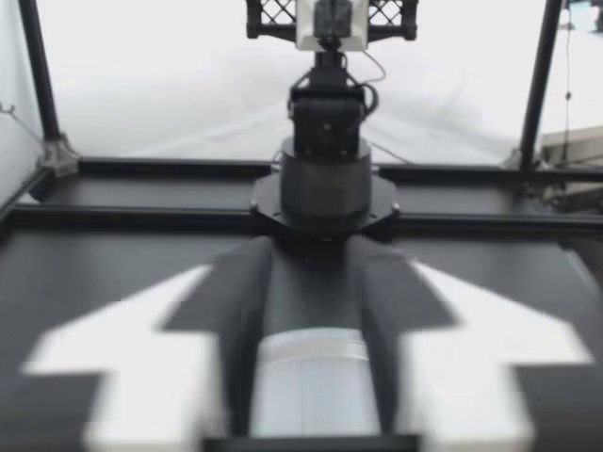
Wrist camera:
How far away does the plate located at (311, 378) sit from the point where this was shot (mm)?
548 mm
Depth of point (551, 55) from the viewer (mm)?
862 mm
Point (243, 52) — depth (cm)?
98 cm
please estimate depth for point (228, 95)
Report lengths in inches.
40 in
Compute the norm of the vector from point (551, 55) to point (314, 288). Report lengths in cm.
50 cm
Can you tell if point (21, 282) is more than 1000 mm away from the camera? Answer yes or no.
no
